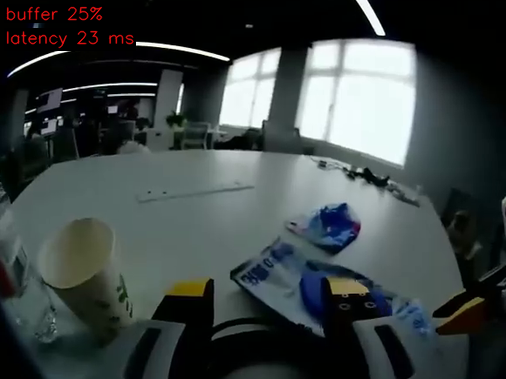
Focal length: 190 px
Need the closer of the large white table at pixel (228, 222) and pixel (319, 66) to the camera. large white table at pixel (228, 222)
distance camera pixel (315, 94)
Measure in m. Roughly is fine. 2.4
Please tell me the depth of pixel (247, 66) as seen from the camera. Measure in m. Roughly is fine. 3.5
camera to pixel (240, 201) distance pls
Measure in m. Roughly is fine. 0.4
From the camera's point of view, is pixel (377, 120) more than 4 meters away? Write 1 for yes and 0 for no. 0
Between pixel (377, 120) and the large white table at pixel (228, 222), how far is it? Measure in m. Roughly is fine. 2.4
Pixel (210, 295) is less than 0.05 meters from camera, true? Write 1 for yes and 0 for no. 0
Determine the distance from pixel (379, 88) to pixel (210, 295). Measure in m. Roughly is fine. 2.7
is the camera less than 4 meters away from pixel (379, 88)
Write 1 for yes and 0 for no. 1
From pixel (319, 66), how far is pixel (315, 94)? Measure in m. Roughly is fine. 0.5
